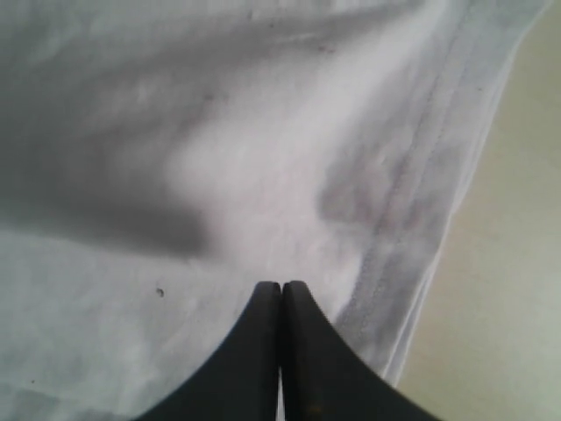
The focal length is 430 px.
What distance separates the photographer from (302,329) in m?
0.090

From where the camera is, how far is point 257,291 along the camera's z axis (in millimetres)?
108

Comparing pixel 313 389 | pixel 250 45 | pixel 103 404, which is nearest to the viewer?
pixel 313 389

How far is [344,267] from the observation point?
15.9cm

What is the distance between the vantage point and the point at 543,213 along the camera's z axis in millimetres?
157

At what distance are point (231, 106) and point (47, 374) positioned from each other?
0.401 feet

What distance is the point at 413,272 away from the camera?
0.513ft

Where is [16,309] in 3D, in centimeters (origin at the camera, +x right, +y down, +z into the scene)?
(-9.5, 4.2, 15.8)

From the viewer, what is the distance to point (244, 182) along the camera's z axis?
152mm

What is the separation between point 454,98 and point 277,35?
2.51 inches

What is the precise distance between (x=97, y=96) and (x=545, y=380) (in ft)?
0.650

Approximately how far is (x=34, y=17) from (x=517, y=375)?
0.215 m

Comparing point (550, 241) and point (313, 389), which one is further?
point (550, 241)

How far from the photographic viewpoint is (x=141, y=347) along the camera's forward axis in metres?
0.164

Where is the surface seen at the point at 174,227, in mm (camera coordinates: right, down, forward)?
(-37, 12, 154)

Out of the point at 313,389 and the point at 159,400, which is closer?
the point at 313,389

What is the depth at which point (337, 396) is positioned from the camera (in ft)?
0.218

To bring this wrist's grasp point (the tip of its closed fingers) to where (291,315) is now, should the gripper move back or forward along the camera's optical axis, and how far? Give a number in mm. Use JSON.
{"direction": "back", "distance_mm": 25}

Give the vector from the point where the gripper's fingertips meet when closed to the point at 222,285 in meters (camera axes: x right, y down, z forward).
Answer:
(-0.021, 0.002, 0.040)

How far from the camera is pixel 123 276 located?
157 mm

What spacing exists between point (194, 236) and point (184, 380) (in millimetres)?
59

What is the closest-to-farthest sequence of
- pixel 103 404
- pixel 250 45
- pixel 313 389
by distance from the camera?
pixel 313 389
pixel 250 45
pixel 103 404

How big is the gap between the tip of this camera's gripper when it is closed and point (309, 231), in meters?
0.042

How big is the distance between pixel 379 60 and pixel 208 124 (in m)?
0.061

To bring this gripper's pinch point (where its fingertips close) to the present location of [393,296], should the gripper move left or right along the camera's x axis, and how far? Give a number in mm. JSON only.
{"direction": "right", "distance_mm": 42}

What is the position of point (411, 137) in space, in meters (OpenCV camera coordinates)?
(0.046, -0.019, 0.151)

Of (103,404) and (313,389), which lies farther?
(103,404)
